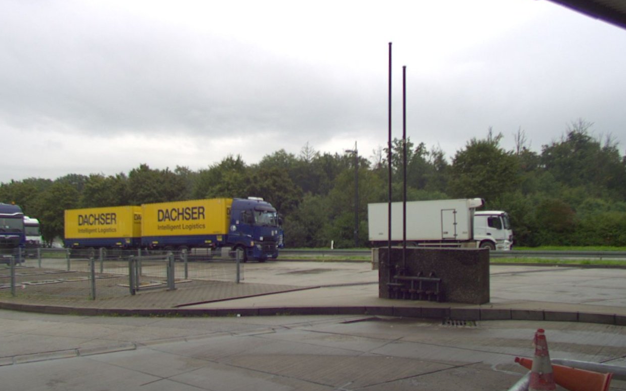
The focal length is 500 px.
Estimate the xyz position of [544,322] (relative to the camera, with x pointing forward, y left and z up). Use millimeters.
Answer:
(8551, -3835, -2073)

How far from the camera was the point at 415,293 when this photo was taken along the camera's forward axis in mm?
10235

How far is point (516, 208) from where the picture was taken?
41.7 meters

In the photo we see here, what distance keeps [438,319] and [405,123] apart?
152 inches

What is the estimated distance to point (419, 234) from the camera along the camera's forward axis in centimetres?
3750

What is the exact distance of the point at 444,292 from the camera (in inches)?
390

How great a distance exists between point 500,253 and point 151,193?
1607 inches

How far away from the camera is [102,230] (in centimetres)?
3696

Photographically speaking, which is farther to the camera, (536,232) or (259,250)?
(536,232)

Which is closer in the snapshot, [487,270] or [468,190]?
[487,270]

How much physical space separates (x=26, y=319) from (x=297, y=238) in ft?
137

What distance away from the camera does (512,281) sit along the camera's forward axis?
54.6 feet

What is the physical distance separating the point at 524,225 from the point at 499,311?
121 ft

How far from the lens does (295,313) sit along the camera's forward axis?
9.39 m

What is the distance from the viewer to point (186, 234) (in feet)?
108

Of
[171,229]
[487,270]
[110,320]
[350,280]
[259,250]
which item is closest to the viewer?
[110,320]

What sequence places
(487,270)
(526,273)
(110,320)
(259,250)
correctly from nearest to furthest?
(110,320), (487,270), (526,273), (259,250)

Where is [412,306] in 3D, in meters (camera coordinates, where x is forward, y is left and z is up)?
(9.48, -1.86, -2.03)

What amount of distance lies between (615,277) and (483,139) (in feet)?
96.4

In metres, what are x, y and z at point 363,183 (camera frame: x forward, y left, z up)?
(50.73, -4.95, 1.07)

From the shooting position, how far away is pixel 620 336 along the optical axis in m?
7.38

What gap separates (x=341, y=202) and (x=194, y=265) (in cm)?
3621

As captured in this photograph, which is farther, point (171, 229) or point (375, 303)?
point (171, 229)
